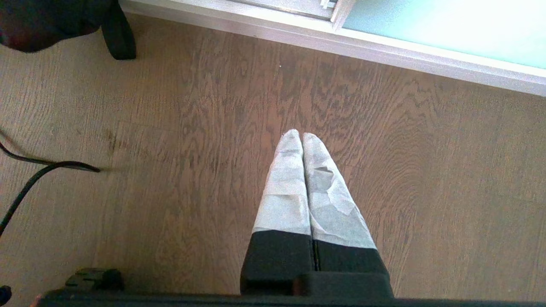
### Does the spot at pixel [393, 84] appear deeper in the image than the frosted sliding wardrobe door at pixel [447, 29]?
yes

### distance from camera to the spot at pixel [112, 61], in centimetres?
53.5 cm

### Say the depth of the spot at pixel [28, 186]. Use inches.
21.4 in

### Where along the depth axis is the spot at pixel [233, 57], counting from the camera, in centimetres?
53.6 cm

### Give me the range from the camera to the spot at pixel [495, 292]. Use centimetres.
57.4 cm

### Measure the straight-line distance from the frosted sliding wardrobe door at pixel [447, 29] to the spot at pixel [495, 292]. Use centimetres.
54.7 cm

